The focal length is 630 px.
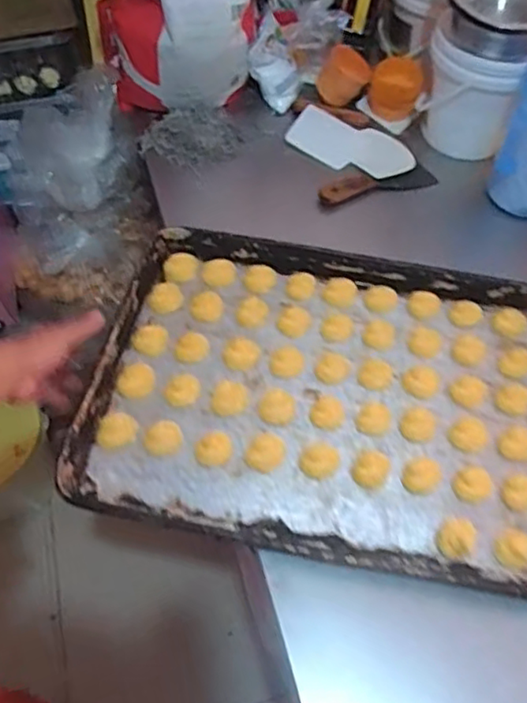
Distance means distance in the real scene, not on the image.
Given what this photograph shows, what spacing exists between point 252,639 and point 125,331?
0.870 meters

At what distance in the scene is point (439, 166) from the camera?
1.027m

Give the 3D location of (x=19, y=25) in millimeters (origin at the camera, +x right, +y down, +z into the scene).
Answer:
(-444, -598, 1153)

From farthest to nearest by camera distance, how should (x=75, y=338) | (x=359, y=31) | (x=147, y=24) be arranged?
(x=359, y=31)
(x=147, y=24)
(x=75, y=338)

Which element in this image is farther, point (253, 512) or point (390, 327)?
point (390, 327)

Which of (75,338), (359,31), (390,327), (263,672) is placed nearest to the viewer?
(75,338)

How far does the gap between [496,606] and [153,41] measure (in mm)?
887

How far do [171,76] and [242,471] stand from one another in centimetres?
61.4

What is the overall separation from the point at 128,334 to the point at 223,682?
0.915 metres

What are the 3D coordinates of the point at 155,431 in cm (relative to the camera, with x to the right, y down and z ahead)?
(-11.9, 8.8, 71.3)

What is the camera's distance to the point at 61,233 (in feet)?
3.953

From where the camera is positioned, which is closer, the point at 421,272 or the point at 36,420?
the point at 421,272

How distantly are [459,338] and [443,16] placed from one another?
1.634 ft

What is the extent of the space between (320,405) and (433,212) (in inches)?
19.99

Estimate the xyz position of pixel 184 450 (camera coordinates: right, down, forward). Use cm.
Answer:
(-8.7, 10.9, 71.3)

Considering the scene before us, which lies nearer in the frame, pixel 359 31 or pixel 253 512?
pixel 253 512

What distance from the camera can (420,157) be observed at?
103.0cm

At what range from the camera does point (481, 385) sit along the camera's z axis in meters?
0.764

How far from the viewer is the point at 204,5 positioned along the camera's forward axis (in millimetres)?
842

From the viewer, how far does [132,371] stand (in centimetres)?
76.3

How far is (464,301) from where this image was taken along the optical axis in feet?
2.729

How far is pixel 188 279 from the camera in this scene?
0.867m

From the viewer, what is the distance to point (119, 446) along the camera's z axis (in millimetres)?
725
